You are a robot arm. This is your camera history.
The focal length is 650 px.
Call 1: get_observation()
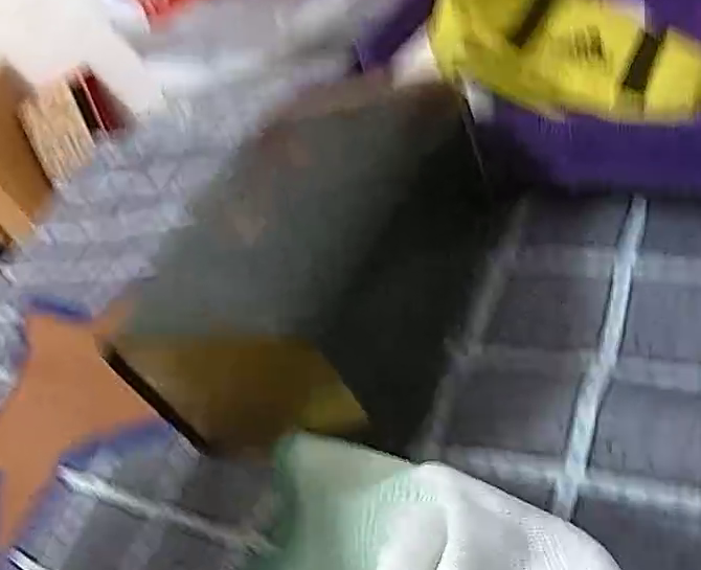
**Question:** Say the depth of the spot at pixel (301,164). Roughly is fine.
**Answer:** 19 centimeters.

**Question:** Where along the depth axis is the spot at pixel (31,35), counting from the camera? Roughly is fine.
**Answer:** 76 centimeters.

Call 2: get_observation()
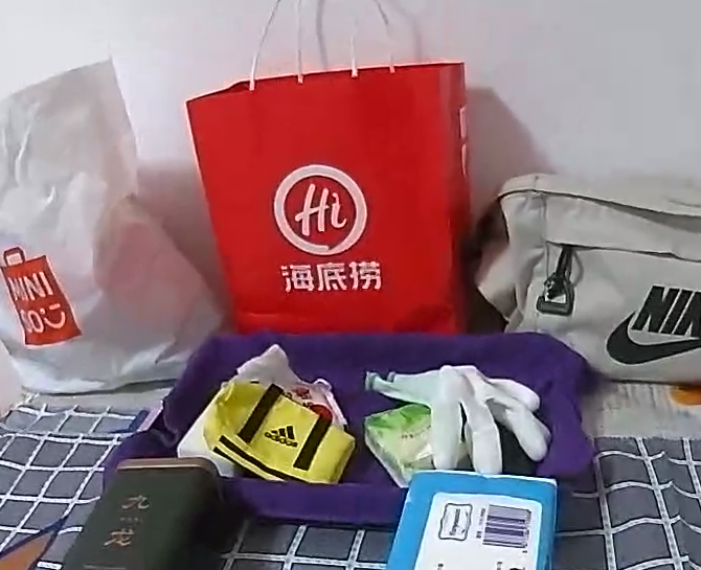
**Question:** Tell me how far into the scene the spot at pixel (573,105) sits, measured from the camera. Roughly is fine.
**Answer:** 61 centimeters.

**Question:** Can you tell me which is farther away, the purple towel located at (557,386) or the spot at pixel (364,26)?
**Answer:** The spot at pixel (364,26).

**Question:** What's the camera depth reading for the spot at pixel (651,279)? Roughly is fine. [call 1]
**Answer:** 19 centimeters.

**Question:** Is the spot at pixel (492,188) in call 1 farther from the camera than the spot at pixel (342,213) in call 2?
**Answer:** No.

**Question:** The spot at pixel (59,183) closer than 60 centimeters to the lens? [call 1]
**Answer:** No.

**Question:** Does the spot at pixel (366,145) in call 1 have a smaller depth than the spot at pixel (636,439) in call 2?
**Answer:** Yes.

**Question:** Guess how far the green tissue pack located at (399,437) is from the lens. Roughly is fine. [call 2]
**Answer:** 46 centimeters.

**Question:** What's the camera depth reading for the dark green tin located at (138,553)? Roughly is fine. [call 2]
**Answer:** 34 centimeters.

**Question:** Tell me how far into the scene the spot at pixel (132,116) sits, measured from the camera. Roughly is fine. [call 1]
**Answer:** 82 centimeters.

